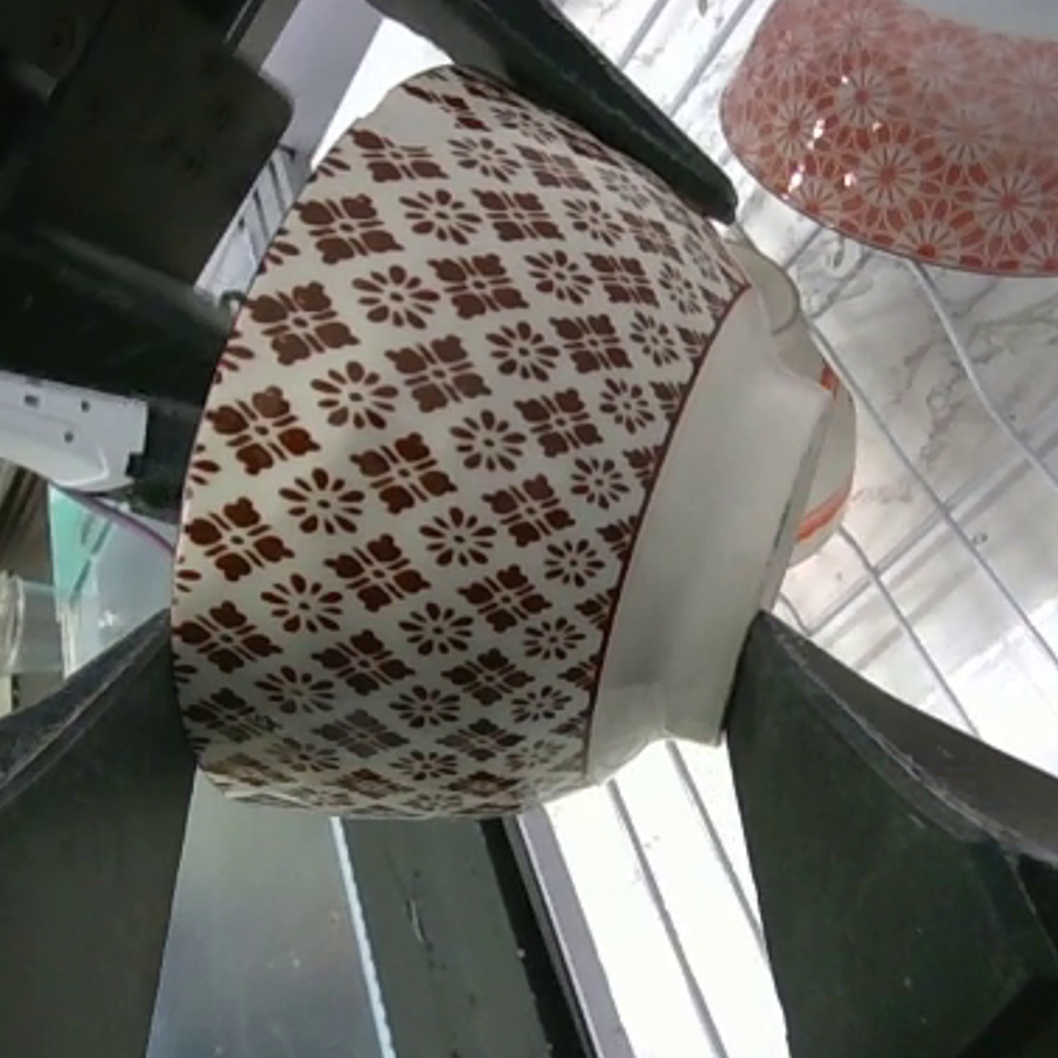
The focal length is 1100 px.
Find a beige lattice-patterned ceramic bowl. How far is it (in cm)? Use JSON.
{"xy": [514, 436], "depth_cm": 12.0}
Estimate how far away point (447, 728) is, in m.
0.130
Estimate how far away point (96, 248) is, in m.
0.170
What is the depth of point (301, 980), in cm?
63.0
